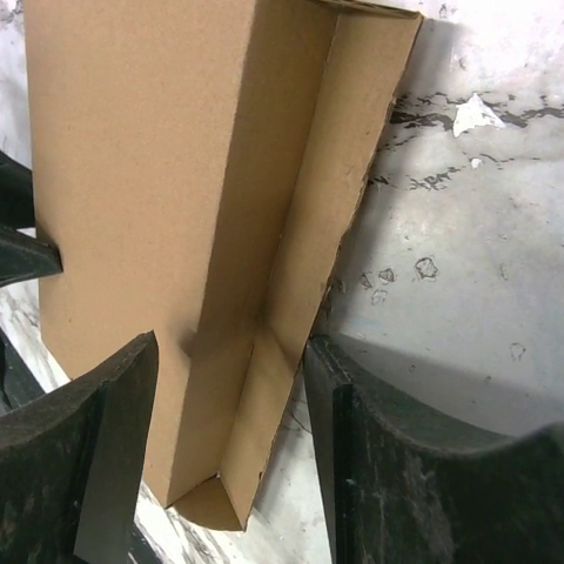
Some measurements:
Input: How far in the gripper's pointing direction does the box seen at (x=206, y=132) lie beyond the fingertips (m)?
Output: Around 0.027 m.
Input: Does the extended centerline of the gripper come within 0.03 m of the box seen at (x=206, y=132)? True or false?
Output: False.
